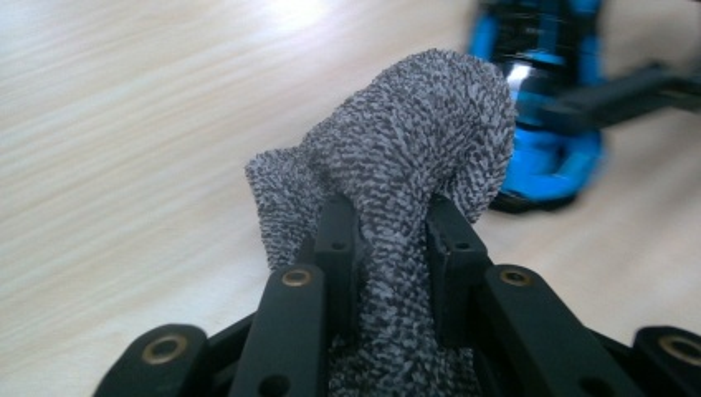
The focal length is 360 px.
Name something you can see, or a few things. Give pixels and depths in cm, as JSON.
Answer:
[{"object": "car", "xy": [548, 108], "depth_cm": 14.5}, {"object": "grey cloth", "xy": [397, 166], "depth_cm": 8.1}]

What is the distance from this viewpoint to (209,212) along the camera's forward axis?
168 mm

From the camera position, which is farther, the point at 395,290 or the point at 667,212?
the point at 667,212

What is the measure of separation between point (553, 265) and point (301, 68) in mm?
163

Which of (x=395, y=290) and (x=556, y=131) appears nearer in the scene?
(x=395, y=290)

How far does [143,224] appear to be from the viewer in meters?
0.166

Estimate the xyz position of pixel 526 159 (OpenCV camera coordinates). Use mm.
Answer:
(77, -17, 156)

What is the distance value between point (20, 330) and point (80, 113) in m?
0.108

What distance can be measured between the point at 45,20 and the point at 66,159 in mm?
102

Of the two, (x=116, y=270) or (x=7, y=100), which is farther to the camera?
(x=7, y=100)

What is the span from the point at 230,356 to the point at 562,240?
0.516 ft

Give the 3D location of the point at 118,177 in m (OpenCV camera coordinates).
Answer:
(-0.114, -0.010, 0.174)

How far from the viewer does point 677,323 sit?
0.152 metres

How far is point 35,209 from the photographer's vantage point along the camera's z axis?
0.549 ft

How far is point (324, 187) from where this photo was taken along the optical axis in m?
0.091

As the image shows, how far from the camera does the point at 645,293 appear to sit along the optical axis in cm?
15.6

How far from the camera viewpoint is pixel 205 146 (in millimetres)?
182

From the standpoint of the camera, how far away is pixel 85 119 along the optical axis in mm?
187
